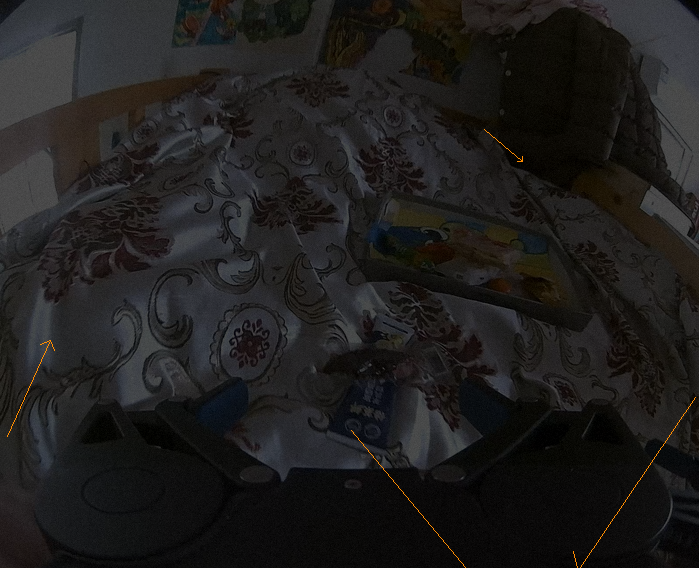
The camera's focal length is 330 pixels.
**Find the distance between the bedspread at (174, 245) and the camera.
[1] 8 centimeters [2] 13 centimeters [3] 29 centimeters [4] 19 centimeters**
[3] 29 centimeters

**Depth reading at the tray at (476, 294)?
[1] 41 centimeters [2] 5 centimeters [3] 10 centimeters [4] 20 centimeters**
[1] 41 centimeters

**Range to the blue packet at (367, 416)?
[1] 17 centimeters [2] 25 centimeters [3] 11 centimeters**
[2] 25 centimeters

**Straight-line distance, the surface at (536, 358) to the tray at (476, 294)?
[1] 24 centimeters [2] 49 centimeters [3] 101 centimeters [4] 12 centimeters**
[4] 12 centimeters

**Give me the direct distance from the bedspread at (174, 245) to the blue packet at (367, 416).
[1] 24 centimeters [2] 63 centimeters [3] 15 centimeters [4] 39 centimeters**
[1] 24 centimeters

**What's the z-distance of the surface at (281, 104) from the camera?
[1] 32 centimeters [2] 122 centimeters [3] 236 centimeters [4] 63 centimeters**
[4] 63 centimeters

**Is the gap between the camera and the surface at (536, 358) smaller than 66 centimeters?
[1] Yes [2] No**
[1] Yes

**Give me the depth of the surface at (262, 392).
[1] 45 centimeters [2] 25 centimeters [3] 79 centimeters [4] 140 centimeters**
[2] 25 centimeters

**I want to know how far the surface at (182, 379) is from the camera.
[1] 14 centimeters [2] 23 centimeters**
[2] 23 centimeters

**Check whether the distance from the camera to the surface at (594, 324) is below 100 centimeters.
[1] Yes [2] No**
[1] Yes

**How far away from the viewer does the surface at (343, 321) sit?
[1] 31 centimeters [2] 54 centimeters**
[1] 31 centimeters

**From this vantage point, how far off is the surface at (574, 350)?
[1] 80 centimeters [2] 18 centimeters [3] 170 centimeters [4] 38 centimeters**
[4] 38 centimeters

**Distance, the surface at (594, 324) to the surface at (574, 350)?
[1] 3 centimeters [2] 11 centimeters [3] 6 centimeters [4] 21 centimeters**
[2] 11 centimeters

